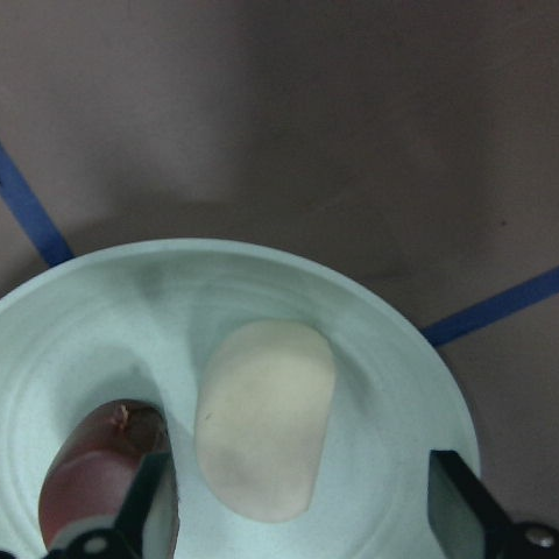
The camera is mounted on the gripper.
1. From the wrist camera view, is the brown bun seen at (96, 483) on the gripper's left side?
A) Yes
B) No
A
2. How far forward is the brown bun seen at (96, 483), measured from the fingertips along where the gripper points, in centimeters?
1.0 centimeters
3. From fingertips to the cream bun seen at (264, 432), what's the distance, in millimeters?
16 millimeters
